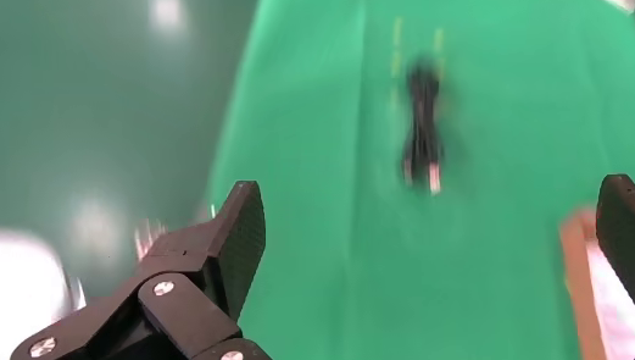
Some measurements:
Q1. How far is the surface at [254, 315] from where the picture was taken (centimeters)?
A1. 48.1 cm.

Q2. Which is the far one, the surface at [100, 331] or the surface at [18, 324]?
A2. The surface at [18, 324].

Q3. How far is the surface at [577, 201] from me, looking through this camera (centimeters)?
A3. 56.7 cm.

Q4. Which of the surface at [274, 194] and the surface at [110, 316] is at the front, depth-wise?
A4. The surface at [110, 316].

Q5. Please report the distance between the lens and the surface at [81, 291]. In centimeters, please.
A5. 50.5 cm.

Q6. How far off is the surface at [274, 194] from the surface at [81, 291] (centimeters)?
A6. 18.8 cm.

